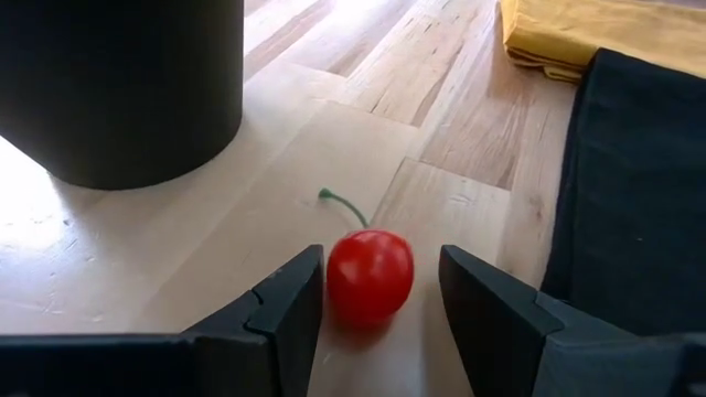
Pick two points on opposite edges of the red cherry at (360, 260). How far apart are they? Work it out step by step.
Real size: about 2.4 cm
Opposite edges: (327, 264), (413, 256)
Size in pixels = sqrt((413 - 327)^2 + (264 - 256)^2) = 86 px
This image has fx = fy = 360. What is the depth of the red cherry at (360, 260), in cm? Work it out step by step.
Depth = focal length * real size / size in pixels = 360 * 2.4 / 86 = 10.0 cm
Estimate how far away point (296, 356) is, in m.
0.074
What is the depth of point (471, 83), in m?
0.187
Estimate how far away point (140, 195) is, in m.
0.128
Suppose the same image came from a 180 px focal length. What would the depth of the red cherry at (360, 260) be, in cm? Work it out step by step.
Depth = focal length * real size / size in pixels = 180 * 2.4 / 86 = 5.0 cm
